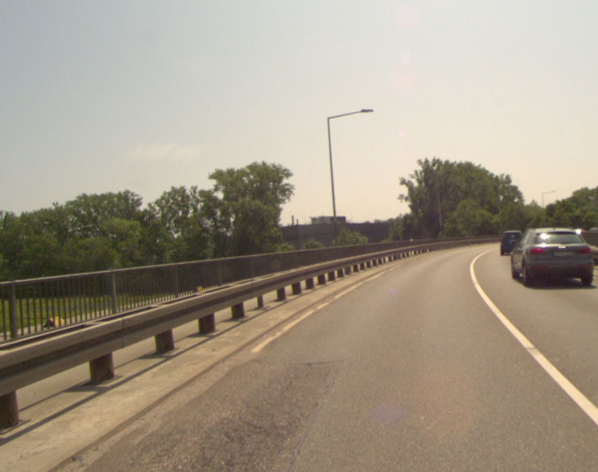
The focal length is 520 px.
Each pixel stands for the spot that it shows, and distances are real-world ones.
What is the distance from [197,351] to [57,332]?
307 cm

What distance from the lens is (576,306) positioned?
1046 cm

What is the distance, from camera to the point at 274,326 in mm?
9538

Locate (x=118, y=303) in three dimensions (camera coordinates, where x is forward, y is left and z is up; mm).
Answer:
(11186, 3425, -1327)

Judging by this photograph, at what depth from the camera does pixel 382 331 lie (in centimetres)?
861

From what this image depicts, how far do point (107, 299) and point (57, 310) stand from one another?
4.24 feet

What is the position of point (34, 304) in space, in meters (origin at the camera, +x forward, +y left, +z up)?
(9.07, 3.99, -1.08)

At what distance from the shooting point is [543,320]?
9.09 metres

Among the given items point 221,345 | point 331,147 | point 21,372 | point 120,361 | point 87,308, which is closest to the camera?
point 21,372

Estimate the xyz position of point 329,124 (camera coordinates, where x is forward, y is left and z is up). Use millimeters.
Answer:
(29872, -2009, 6388)

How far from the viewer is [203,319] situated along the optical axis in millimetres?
7611

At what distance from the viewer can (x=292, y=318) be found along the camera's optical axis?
33.9 feet

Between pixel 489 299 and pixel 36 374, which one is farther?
pixel 489 299

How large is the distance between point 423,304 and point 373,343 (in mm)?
4639

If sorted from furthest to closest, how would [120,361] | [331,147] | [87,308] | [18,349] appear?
[331,147], [87,308], [18,349], [120,361]

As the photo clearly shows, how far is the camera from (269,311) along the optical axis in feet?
37.1

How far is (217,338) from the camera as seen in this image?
8.73 m

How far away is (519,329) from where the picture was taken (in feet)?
27.3

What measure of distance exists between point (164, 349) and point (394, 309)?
588 centimetres

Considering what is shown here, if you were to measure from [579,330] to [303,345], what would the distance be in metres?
4.61

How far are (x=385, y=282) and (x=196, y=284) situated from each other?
6.37m

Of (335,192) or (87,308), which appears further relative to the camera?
(335,192)
